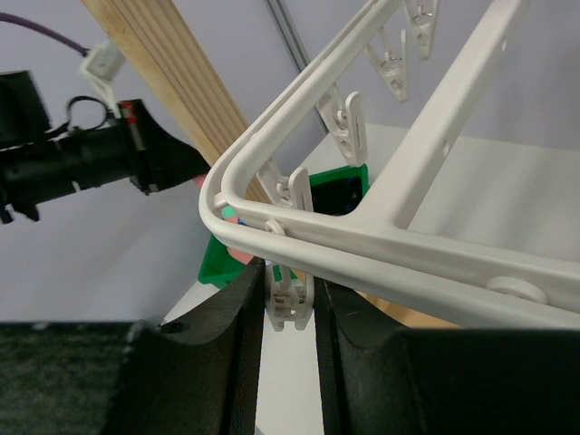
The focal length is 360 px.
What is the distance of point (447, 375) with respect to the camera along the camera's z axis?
32 mm

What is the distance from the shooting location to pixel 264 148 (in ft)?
0.569

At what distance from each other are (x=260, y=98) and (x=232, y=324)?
0.863 meters

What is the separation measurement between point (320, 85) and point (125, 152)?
0.254 meters

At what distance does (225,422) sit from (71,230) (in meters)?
0.734

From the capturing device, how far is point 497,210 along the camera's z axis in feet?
2.033

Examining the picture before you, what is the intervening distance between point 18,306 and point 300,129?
75.6 centimetres

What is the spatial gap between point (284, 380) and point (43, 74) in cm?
64.0

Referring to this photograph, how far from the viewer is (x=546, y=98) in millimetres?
593

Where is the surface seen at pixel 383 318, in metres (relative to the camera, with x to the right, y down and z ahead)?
(0.021, 0.023, 0.083)

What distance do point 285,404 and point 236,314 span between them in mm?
549

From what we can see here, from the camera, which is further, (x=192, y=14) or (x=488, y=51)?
(x=192, y=14)

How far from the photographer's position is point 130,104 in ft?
1.186

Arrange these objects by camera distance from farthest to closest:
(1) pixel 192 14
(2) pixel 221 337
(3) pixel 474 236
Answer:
(1) pixel 192 14 > (3) pixel 474 236 > (2) pixel 221 337

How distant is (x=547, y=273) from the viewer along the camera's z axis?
0.084m

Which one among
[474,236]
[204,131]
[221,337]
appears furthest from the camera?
[474,236]

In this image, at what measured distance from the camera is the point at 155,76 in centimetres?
20.9

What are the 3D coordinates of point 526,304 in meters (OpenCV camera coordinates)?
(0.056, 0.020, 0.084)

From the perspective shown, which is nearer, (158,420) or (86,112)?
(158,420)

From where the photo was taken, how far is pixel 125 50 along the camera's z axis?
0.199m

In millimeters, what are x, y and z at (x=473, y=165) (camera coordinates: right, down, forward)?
(360, -109, 707)

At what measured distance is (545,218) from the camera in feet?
1.885

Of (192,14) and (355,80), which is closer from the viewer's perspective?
(192,14)
